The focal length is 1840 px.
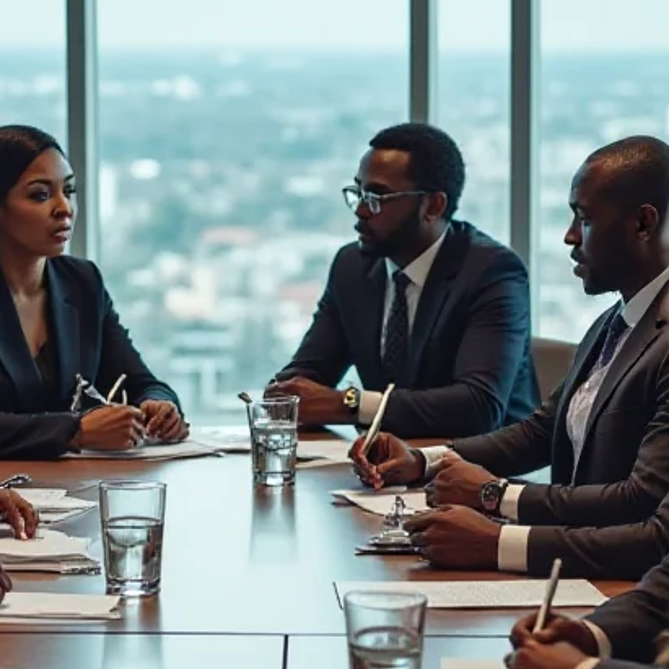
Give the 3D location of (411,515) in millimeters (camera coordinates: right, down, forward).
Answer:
(139, 330, 3362)

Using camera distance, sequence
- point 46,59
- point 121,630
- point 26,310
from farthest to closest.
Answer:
point 46,59 > point 26,310 > point 121,630

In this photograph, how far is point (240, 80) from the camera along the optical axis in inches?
266

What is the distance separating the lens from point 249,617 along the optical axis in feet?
8.62

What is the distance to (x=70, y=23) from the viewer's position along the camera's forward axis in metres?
6.43

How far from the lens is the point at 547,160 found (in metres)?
6.58

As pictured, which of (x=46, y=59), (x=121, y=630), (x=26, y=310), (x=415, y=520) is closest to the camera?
(x=121, y=630)

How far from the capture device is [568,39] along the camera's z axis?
6.53 meters

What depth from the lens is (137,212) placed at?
263 inches

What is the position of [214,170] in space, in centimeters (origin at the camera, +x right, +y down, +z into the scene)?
(-44, -61, 680)

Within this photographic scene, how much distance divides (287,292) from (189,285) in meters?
0.36

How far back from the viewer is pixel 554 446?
3.88 m

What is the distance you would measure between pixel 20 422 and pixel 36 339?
597 mm

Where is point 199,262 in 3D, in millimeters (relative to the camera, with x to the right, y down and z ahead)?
(-495, -262, 6732)

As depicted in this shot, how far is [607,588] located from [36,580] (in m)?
0.89

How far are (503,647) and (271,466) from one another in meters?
1.43

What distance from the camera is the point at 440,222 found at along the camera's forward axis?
17.0 ft

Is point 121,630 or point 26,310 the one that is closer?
point 121,630

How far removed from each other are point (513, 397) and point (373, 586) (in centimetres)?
228

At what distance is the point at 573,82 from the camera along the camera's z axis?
6564mm

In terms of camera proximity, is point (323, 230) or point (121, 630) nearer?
point (121, 630)

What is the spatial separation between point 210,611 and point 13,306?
222 centimetres

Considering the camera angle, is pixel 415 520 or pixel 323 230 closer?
pixel 415 520
